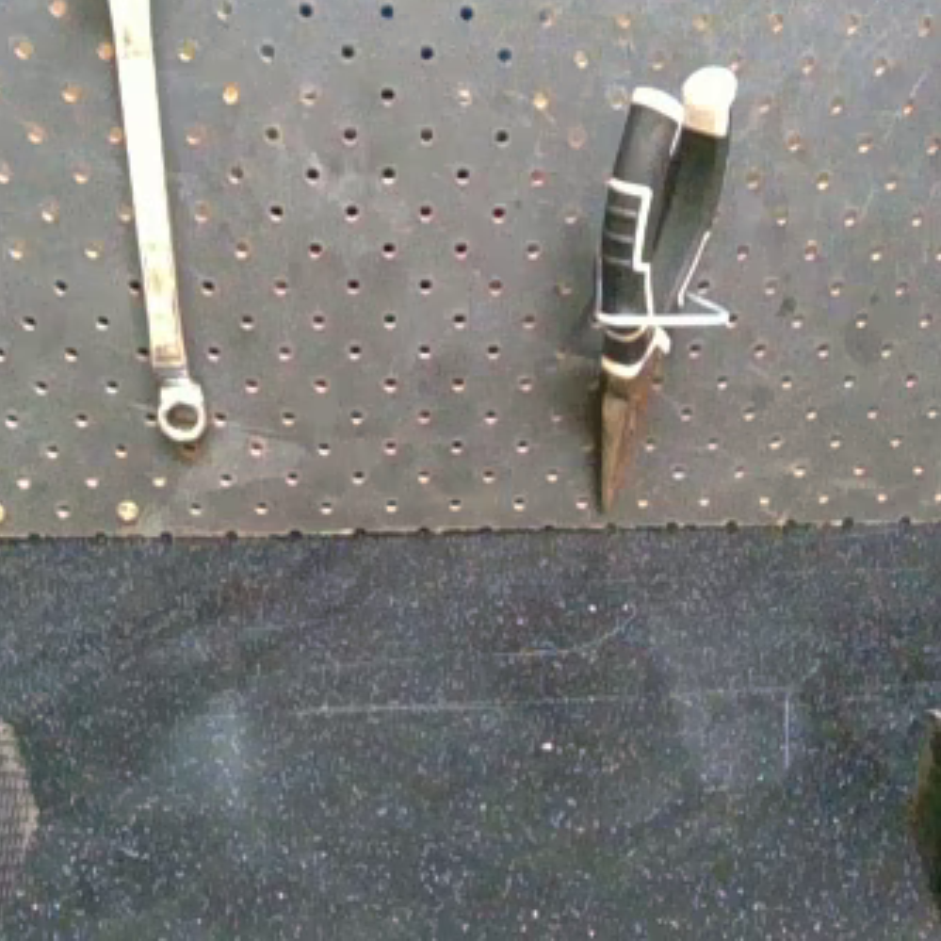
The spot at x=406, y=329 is 3.4 inches above the countertop.
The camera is 9.1 inches above the countertop.
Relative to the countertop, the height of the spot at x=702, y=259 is 4.5 inches.
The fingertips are 5.9 inches off the countertop.
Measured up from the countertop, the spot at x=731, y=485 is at 0.7 inches.
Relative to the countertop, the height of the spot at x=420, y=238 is 4.8 inches.
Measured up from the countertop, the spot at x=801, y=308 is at 3.7 inches.
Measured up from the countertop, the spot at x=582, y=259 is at 4.5 inches.
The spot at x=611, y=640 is 0.0 inches above the countertop.
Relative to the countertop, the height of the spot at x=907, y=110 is 6.6 inches.
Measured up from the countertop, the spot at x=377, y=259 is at 4.5 inches.
